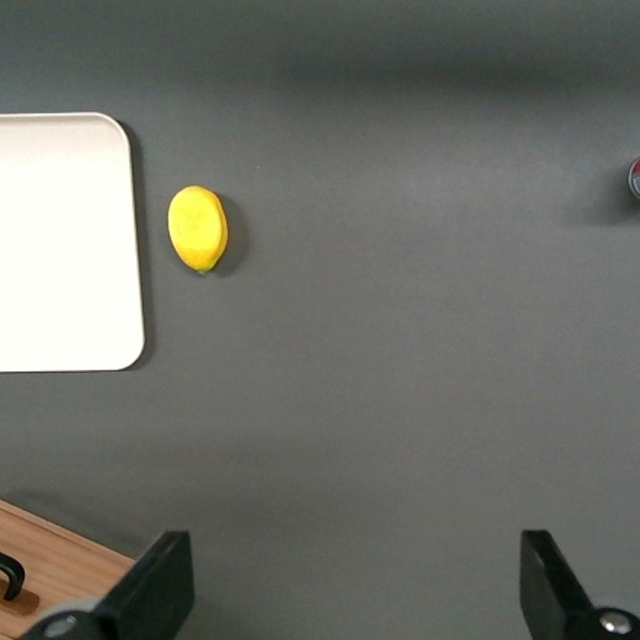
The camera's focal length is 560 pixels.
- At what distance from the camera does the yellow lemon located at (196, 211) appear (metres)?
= 0.56
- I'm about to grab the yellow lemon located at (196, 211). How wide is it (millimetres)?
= 56
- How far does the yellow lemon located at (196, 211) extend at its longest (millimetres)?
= 84
